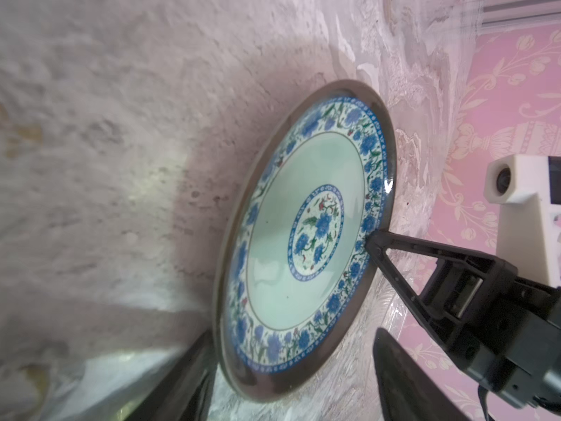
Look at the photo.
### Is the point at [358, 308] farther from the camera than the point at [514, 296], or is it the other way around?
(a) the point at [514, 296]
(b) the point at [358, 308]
b

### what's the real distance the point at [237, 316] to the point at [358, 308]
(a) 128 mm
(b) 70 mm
a

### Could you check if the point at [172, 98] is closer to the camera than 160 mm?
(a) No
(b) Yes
b

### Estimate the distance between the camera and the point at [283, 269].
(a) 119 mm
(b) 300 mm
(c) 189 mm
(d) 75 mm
a

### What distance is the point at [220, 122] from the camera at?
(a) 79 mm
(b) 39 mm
a

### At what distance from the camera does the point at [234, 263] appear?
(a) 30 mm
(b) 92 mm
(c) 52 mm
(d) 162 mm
b

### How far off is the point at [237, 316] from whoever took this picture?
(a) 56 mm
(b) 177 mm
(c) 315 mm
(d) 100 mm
d

